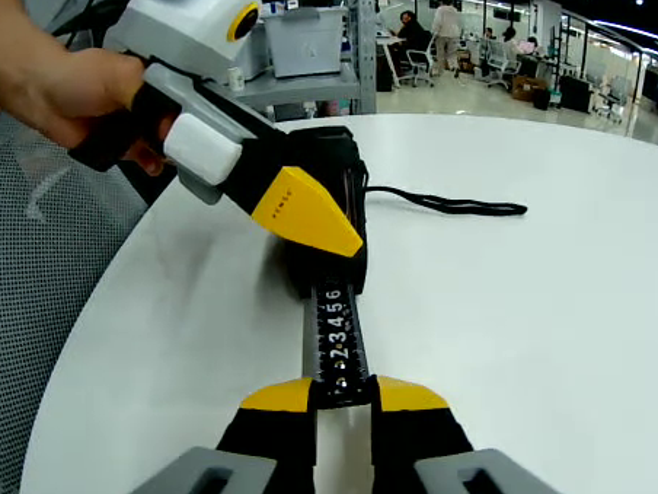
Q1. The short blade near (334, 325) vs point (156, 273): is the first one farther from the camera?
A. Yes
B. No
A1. B. No

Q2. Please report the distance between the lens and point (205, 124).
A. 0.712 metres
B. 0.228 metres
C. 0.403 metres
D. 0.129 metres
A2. D. 0.129 metres

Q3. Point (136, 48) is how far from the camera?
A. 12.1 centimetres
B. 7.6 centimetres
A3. A. 12.1 centimetres

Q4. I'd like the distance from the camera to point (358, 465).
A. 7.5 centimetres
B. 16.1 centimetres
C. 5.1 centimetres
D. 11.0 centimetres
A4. D. 11.0 centimetres

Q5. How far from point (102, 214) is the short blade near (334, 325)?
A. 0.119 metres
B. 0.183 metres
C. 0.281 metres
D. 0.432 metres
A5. C. 0.281 metres

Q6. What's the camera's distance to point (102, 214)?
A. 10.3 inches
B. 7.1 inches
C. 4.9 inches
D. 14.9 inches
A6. A. 10.3 inches

